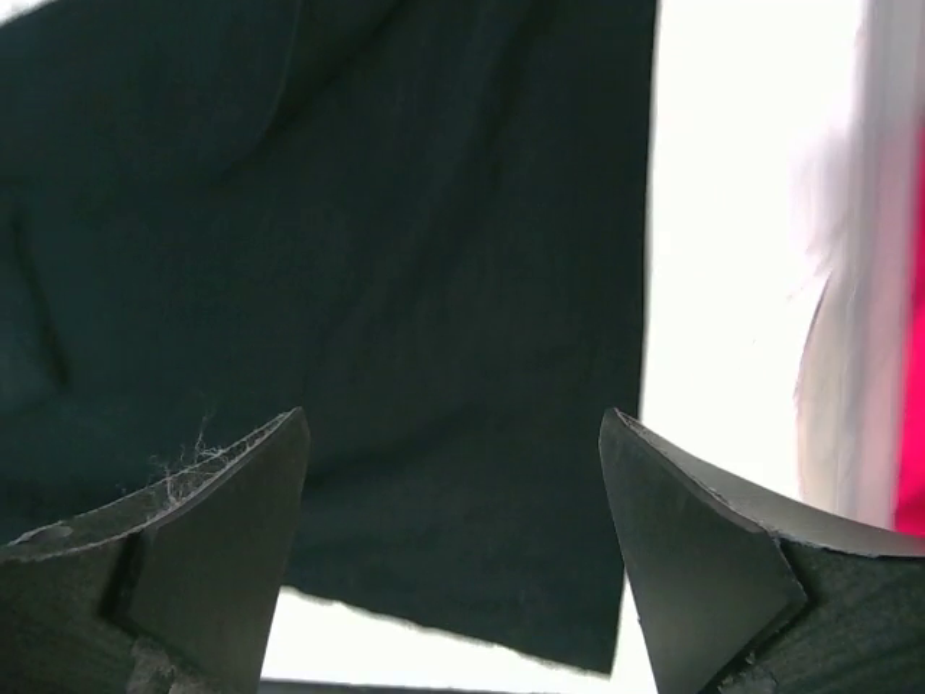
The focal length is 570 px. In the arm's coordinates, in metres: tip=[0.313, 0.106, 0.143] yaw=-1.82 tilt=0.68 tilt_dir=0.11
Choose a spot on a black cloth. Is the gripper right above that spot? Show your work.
Black cloth: at (362, 213)
Going straight down, the gripper lands at: (530, 330)
Offset right in the picture ≈ -0.083 m
Offset up in the picture ≈ 0.056 m
Picture right, in the arm's axes = (cos(yaw), sin(yaw)) = (cos(-1.82), sin(-1.82)) = (-0.247, -0.969)
Picture up, in the arm's axes = (-sin(yaw), cos(yaw)) = (0.969, -0.247)
Move = offset right × picture right + offset up × picture up = -0.083 × (-0.247, -0.969) + 0.056 × (0.969, -0.247) = (0.075, 0.067) m
Goal = tip + move = (0.313, 0.106) + (0.075, 0.067) = (0.388, 0.173) m
Length of the move = √(0.075² + 0.067²) = 0.101 m
Lined up (within 0.02 m)? 0.101 ≥ 0.02, so no
